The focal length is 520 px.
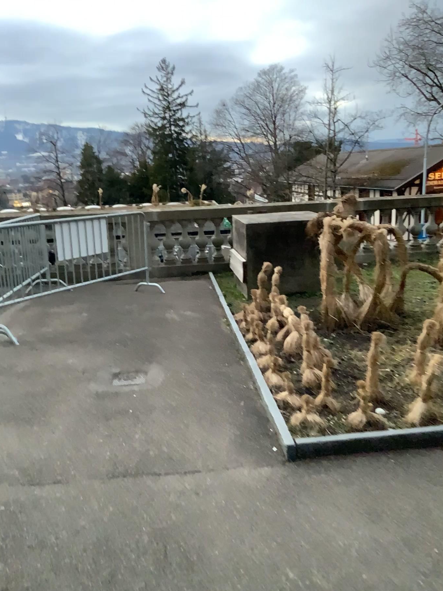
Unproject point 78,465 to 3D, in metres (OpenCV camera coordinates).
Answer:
(-0.78, 0.92, 2.85)

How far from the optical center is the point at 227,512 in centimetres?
242

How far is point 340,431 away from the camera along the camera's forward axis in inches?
117

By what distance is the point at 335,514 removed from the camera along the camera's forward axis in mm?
2368

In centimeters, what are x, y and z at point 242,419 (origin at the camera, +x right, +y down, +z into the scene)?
(14, 80, 337)

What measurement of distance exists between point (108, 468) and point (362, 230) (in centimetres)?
320

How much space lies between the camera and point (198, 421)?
335cm

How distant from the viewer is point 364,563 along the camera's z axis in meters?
2.07

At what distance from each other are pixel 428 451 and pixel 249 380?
1.46m

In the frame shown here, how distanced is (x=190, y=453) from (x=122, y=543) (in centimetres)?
79

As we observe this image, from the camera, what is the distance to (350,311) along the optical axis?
4847mm

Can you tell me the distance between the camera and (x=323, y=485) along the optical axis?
2.59m

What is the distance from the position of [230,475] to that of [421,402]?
49.8 inches

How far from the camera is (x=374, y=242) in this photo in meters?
4.68

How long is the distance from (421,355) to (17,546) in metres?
2.60

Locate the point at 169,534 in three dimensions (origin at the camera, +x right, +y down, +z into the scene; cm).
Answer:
(-23, 104, 228)

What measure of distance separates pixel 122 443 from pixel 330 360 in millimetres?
1677

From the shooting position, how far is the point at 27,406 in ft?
12.0
